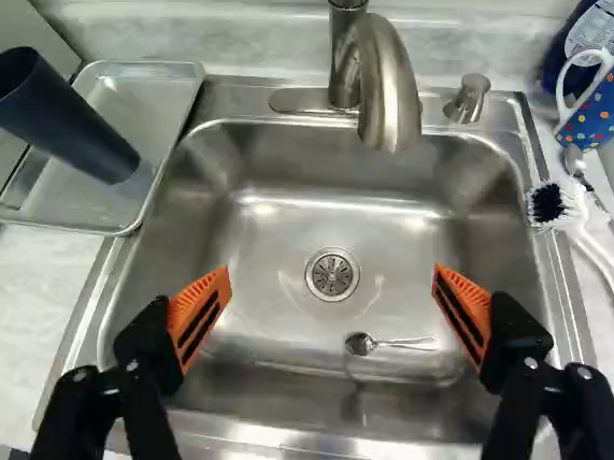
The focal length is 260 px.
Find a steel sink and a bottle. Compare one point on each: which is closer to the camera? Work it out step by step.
Steel sink: pixel (288, 235), depth ≈ 57.2 cm
Bottle: pixel (610, 25), depth ≈ 30.4 cm
Compare the depths: 30.4 < 57.2
Closer to the camera: bottle
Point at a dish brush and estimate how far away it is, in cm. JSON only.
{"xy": [612, 273], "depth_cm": 30.5}
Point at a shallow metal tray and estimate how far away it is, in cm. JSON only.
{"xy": [152, 105], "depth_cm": 45.3}
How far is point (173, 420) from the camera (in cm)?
27.3
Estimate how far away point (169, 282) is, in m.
0.40
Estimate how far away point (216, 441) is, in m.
0.27
